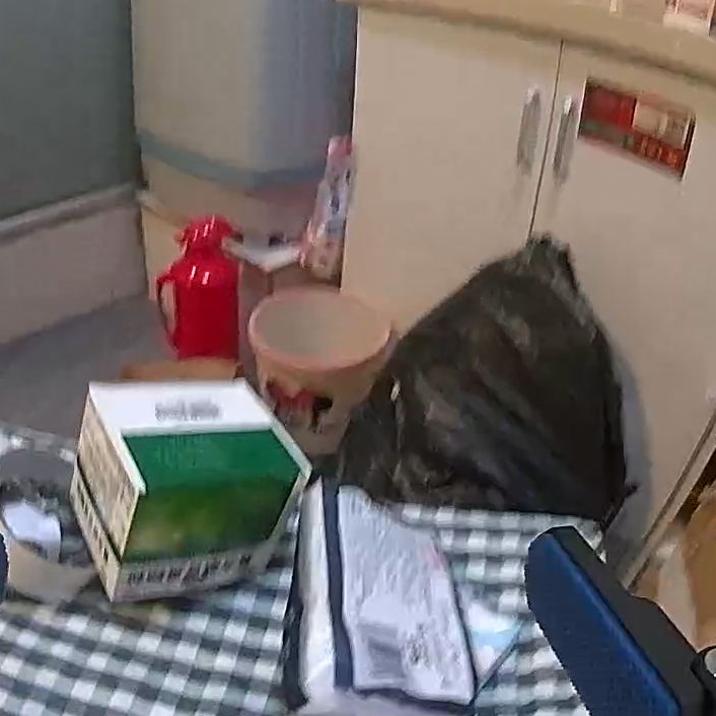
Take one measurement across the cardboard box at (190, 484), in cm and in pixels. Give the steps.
Actual size ≈ 10.7 cm
Endpoints: (189, 382), (193, 591)
Apparent size = √((193 - 189)² + (591 - 382)²) = 209 px
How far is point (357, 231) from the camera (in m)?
1.050
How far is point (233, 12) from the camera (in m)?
0.918
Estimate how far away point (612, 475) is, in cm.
66.6
